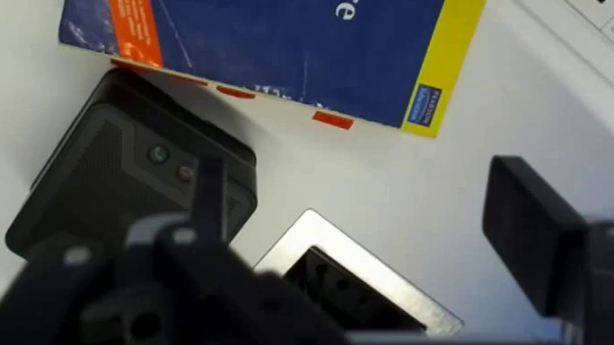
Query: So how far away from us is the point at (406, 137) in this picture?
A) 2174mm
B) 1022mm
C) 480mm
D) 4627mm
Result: C) 480mm
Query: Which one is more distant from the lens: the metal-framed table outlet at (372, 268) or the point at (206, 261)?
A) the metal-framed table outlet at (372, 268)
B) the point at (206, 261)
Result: A) the metal-framed table outlet at (372, 268)
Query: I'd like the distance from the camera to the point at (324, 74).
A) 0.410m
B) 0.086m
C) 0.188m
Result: A) 0.410m
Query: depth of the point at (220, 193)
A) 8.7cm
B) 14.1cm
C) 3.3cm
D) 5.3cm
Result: B) 14.1cm
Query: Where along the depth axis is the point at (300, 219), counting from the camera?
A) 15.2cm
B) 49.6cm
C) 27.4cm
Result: B) 49.6cm
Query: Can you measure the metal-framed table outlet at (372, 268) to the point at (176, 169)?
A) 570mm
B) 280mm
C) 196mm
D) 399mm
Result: C) 196mm
